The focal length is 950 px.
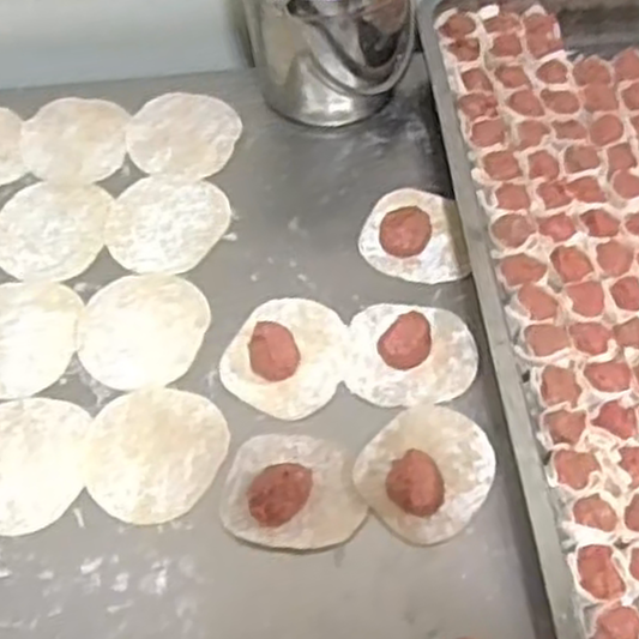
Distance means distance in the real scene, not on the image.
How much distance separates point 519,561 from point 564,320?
0.15 meters

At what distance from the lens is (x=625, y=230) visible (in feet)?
2.04

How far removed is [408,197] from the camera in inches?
26.56

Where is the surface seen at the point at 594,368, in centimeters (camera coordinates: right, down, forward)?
(16.6, 3.0, 56.5)

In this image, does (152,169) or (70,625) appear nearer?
(70,625)

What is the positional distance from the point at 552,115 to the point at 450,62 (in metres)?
0.09

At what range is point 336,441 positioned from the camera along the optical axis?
1.882ft

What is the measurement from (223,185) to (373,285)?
0.14 m

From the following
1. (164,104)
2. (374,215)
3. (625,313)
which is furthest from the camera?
(164,104)

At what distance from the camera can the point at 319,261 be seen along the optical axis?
0.65 metres

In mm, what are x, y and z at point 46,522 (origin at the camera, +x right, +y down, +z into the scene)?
(-158, 117, 553)

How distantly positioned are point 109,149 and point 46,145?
46 millimetres

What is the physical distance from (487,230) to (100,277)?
26.1 centimetres

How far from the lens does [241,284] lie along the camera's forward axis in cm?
64.1

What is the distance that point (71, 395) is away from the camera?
59.9 cm

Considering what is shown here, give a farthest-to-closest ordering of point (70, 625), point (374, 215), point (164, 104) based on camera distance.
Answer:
point (164, 104) → point (374, 215) → point (70, 625)

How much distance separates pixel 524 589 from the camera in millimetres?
529

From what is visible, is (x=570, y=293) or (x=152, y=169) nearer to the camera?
(x=570, y=293)

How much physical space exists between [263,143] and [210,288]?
0.14 meters

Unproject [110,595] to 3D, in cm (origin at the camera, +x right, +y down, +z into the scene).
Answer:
(-11.5, 15.3, 52.8)

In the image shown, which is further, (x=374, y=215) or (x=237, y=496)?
(x=374, y=215)

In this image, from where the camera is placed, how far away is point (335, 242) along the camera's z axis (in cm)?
66.0

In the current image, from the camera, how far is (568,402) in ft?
1.81
